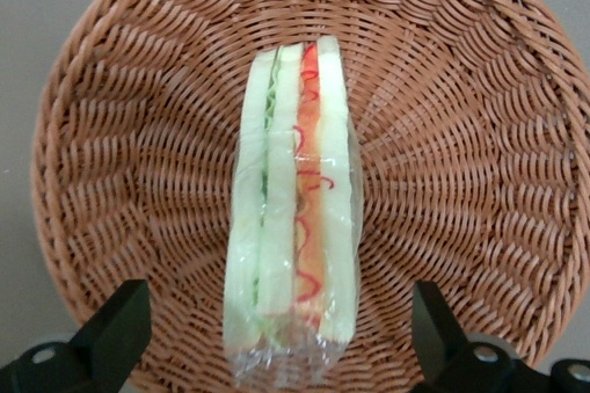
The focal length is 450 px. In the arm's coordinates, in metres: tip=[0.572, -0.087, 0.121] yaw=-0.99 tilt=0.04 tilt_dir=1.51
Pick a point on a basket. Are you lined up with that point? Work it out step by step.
Basket: pixel (475, 114)
Where the gripper would land: (285, 287)
Error right in the image ≈ 0.101 m
Error up in the image ≈ 0.054 m
Image right, in the arm's axes = (cos(yaw), sin(yaw)) = (cos(-0.99), sin(-0.99)) = (0.549, -0.836)
Image up, in the arm's axes = (-sin(yaw), cos(yaw)) = (0.836, 0.549)
Move = error right × image right + error up × image up = 0.101 × (0.549, -0.836) + 0.054 × (0.836, 0.549) = (0.101, -0.055) m
Target = tip + move = (0.572, -0.087) + (0.101, -0.055) = (0.673, -0.142) m
Length of the move = √(0.101² + (-0.055)²) = 0.115 m
Lined up (within 0.02 m)? 0.115 ≥ 0.02, so no
